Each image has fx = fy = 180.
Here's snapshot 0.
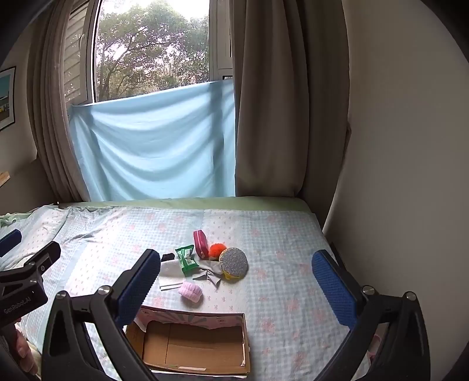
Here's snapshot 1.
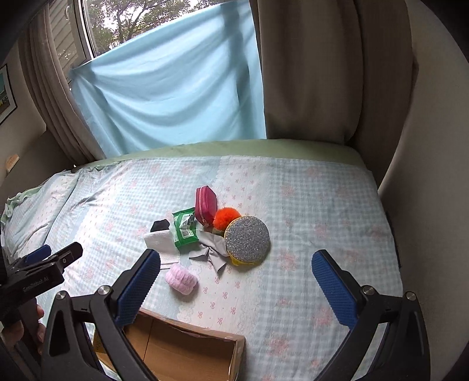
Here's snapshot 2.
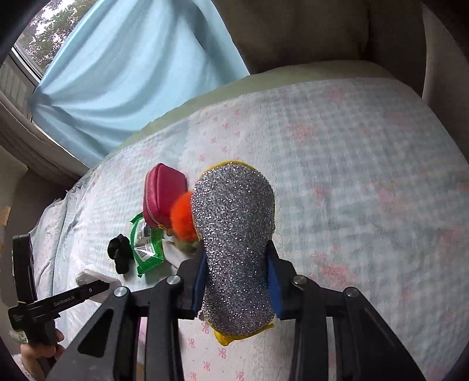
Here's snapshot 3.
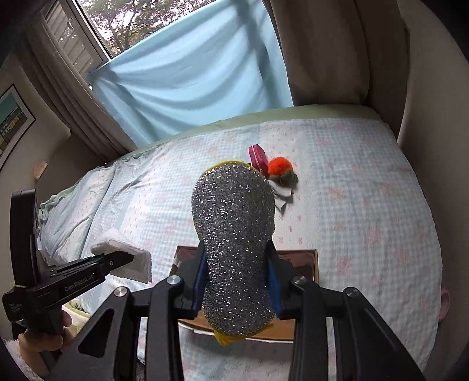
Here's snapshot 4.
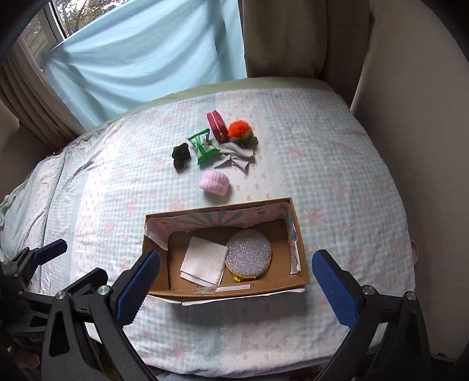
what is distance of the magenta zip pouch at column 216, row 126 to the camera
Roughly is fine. about 497mm
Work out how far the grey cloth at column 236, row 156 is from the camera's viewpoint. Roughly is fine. about 507mm
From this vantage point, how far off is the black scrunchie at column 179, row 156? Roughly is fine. about 502mm
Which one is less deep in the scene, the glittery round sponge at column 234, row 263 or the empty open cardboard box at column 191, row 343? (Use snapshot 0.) the empty open cardboard box
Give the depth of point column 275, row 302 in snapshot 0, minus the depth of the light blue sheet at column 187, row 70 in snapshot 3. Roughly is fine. -301mm
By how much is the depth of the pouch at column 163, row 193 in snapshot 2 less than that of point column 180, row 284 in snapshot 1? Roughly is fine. 109mm
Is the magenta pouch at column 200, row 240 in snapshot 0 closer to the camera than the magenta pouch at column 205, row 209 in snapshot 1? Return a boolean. false
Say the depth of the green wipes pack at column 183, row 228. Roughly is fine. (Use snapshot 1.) about 454mm
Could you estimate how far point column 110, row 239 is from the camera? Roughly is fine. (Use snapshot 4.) about 462mm
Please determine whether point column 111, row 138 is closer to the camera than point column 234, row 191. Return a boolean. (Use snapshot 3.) false
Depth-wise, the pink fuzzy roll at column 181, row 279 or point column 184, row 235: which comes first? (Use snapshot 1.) the pink fuzzy roll at column 181, row 279
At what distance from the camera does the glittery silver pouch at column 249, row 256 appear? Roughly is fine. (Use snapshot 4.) about 373mm
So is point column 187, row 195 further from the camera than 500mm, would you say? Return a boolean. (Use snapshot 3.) true
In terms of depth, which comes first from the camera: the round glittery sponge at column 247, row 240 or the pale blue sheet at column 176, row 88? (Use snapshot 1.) the round glittery sponge
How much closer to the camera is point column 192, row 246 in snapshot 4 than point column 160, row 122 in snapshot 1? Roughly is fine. 525mm
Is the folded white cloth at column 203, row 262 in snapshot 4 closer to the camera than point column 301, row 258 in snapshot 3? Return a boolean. false
